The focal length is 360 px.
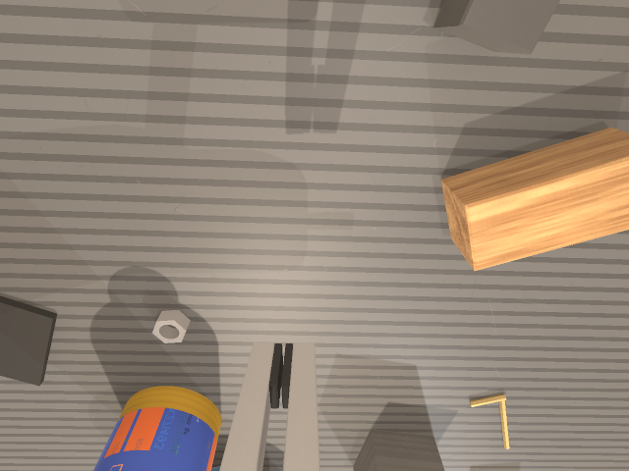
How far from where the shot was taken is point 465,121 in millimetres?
151

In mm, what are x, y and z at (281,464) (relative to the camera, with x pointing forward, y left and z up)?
(272, 25, -173)

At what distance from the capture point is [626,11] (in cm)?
13.3

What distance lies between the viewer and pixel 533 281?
19.3 centimetres

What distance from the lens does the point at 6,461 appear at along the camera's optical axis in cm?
26.4

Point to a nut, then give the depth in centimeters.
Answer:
(168, 331), 20.1 centimeters

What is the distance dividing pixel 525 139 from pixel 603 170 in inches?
1.31

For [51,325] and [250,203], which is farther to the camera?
[51,325]

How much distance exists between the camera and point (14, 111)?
0.146m

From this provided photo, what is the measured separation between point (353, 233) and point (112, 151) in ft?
0.372

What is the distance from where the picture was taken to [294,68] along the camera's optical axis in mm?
140

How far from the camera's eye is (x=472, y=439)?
261 mm

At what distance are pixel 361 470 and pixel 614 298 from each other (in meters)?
0.196

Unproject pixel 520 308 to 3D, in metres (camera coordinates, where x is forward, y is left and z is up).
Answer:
(0.202, -0.115, -0.041)

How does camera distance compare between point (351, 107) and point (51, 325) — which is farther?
point (51, 325)

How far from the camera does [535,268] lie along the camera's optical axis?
0.619ft

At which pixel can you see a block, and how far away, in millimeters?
(541, 199), 136 millimeters

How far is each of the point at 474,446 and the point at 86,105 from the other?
0.319m

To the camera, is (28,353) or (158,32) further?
(28,353)

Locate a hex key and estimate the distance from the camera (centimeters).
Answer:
(502,413), 24.2 centimeters
